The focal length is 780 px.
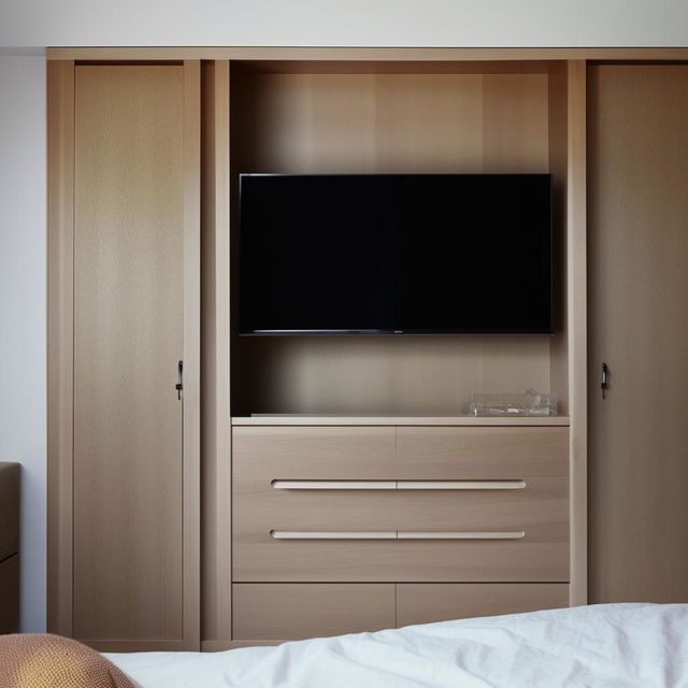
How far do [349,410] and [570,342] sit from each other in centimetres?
93

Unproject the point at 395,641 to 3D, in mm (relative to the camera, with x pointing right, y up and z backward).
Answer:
(90, -522, -1375)

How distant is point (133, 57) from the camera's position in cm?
283

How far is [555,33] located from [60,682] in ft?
8.86

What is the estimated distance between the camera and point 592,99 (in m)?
2.89

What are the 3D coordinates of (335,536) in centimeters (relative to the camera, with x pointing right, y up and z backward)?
(-3, -69, -282)

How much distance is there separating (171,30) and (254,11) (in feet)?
1.01

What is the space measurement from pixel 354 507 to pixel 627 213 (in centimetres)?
147

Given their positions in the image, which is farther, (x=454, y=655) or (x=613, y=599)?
(x=613, y=599)

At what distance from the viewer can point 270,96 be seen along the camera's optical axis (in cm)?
321

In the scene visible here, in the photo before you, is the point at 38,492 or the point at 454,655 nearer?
the point at 454,655

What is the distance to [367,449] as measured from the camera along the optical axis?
9.24 ft

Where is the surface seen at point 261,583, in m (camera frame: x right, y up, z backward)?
(-0.30, -0.86, -2.83)

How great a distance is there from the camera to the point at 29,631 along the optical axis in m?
2.97

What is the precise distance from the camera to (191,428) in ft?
9.35

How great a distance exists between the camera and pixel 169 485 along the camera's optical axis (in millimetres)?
2852

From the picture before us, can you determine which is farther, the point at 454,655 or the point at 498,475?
the point at 498,475

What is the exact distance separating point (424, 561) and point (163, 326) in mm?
1272

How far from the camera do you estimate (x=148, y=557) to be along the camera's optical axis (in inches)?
112

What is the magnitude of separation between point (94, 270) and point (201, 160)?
0.56 metres

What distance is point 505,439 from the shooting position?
282 centimetres
